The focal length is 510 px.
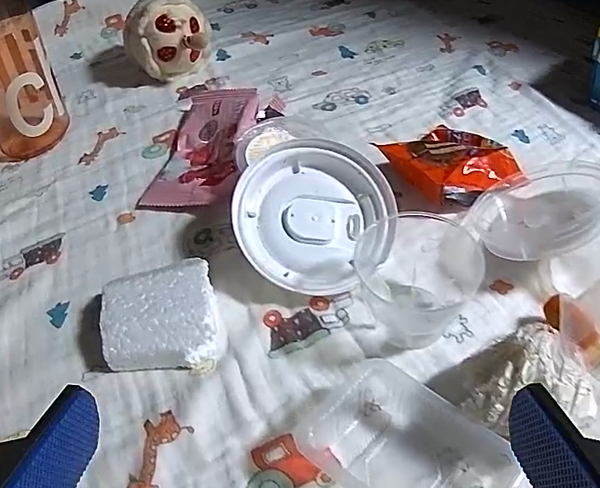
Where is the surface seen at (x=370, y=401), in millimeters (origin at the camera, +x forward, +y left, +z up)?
(241, -35, -78)

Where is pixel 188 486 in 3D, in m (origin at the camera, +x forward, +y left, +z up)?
(0.214, 0.052, -0.113)

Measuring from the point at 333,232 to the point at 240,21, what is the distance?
397 millimetres

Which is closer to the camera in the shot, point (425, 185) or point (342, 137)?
point (425, 185)

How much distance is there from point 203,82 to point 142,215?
187mm

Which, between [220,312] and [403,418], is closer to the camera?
[403,418]

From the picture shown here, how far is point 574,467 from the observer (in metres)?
0.077

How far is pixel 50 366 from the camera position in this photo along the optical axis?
0.262 metres

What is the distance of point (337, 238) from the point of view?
303 millimetres

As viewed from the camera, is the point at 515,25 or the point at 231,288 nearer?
the point at 231,288

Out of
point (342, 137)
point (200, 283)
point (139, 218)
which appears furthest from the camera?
point (342, 137)

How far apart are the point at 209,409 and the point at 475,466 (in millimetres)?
132

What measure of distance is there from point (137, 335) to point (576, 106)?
42.4cm

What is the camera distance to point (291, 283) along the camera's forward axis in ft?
0.931

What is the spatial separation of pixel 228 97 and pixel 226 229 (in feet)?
0.435

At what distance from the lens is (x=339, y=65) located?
1.579 ft

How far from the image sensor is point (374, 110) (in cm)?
42.2

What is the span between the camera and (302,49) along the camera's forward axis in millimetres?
513

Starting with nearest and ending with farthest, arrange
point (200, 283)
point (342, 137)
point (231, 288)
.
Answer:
point (200, 283), point (231, 288), point (342, 137)

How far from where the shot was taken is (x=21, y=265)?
1.042 ft

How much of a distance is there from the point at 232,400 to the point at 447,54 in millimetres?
418

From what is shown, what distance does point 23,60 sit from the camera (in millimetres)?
354

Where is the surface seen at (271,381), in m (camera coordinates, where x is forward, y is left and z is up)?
(0.252, 0.014, -0.070)
